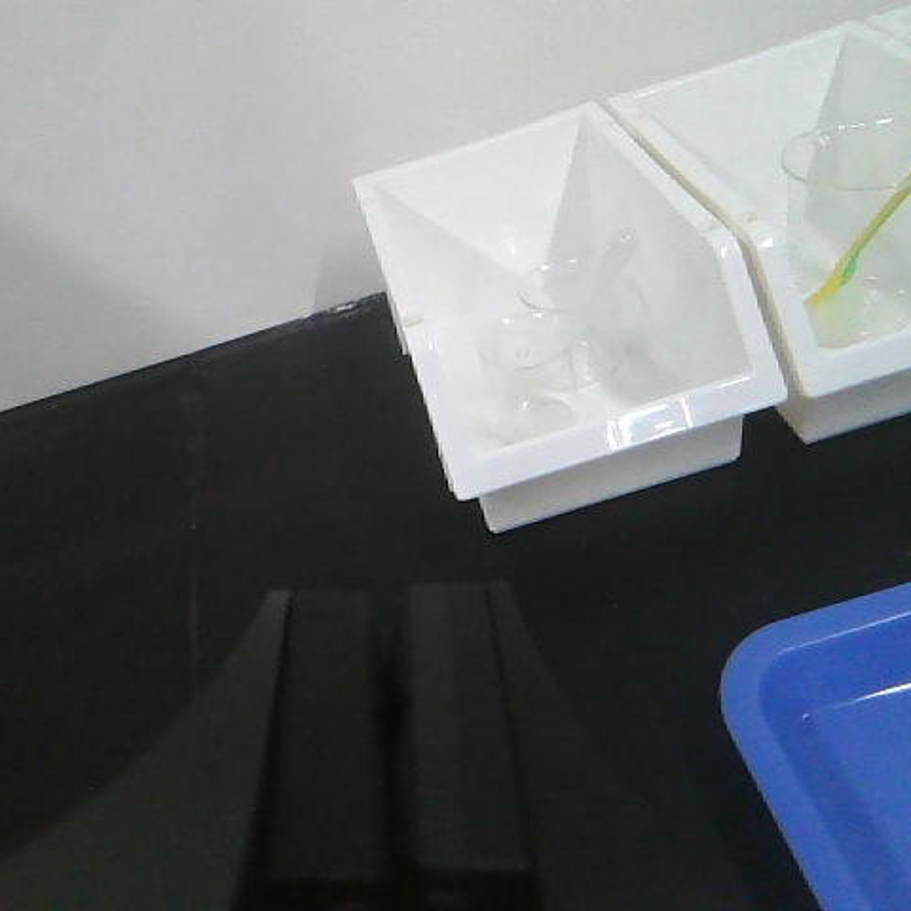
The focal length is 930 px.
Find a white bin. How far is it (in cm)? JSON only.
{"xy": [465, 219], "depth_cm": 59.3}
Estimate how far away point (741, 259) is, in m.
0.422
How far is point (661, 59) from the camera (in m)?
0.621
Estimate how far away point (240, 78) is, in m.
0.587
